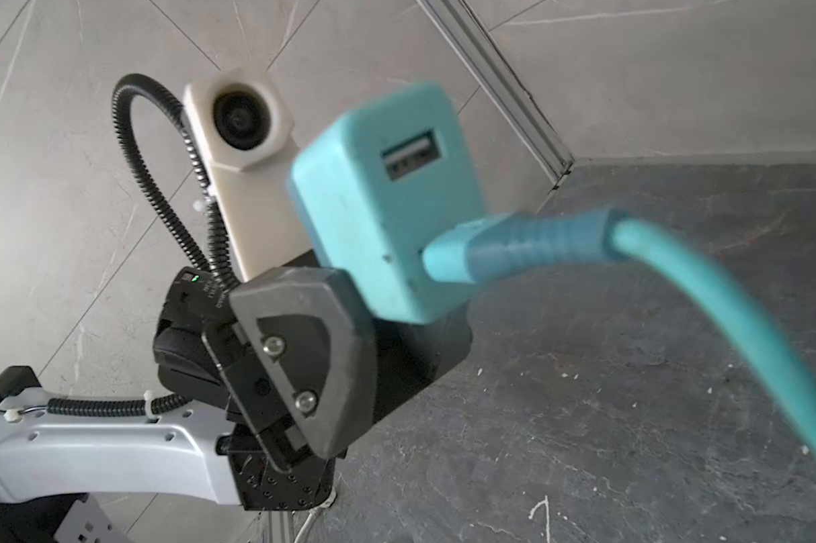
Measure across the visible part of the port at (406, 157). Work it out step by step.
Actual span ≈ 1.1 cm
Edge pixels: (385, 168), (436, 143)
Span in the image = √((436 − 385)² + (168 − 143)²) = 57 px
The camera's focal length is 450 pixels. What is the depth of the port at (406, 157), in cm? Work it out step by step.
Depth = focal length × actual span ÷ span in the image = 450 × 1.1 ÷ 57 = 8.7 cm
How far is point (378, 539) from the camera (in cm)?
55.9
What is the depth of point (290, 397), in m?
0.159
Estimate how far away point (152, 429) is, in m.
0.299
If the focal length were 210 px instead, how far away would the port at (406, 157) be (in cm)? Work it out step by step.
Depth = focal length × actual span ÷ span in the image = 210 × 1.1 ÷ 57 = 4.1 cm
